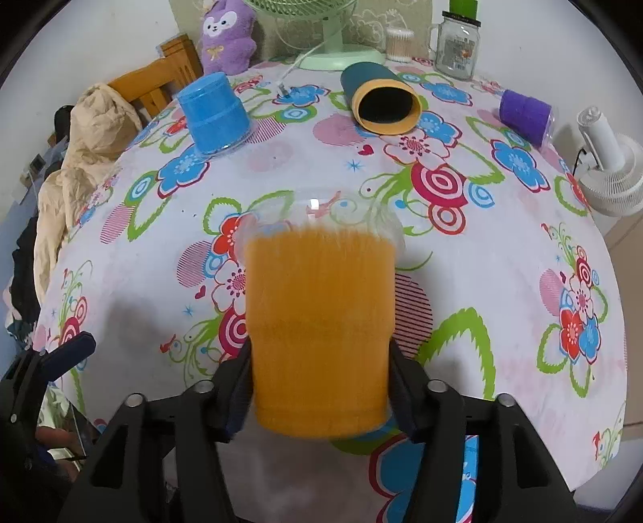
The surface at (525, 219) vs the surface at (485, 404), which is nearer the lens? the surface at (485, 404)
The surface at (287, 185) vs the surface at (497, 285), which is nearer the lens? the surface at (497, 285)
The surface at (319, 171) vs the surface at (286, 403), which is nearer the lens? the surface at (286, 403)
